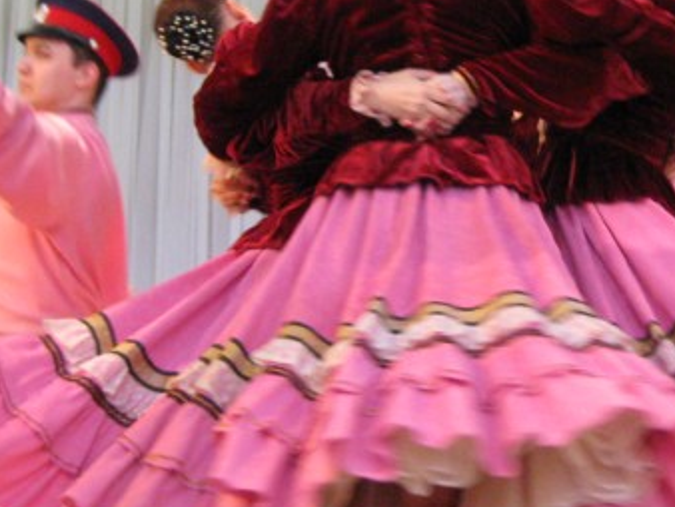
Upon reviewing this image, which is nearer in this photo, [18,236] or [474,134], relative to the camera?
[474,134]

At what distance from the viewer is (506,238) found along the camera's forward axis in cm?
244

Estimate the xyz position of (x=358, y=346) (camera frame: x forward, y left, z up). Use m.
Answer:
(2.26, -0.03, -0.13)

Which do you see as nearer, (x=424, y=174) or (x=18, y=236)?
(x=424, y=174)

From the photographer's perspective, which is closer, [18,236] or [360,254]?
[360,254]

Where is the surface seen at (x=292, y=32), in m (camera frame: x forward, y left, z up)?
(2.64, 0.07, 0.35)

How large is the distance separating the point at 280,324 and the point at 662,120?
768mm

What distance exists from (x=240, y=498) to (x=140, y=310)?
64cm

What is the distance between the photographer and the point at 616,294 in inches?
101

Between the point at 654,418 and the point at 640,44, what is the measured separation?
29.6 inches

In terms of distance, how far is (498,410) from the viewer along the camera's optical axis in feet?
7.02

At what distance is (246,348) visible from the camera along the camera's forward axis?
2.42 metres

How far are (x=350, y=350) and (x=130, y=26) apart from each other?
4169 millimetres

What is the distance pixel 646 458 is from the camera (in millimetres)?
2228

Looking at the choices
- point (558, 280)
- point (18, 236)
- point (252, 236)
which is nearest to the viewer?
point (558, 280)

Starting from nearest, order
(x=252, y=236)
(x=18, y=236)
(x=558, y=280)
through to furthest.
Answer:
(x=558, y=280) → (x=252, y=236) → (x=18, y=236)

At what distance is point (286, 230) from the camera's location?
269 cm

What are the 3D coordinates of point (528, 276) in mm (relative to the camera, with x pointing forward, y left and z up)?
(2368, -275, -33)

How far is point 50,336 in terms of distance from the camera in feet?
8.85

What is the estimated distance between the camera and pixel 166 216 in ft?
20.3

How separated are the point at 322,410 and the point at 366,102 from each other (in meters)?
0.61

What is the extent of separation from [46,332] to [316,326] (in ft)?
1.82

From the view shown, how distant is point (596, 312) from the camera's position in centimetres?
243
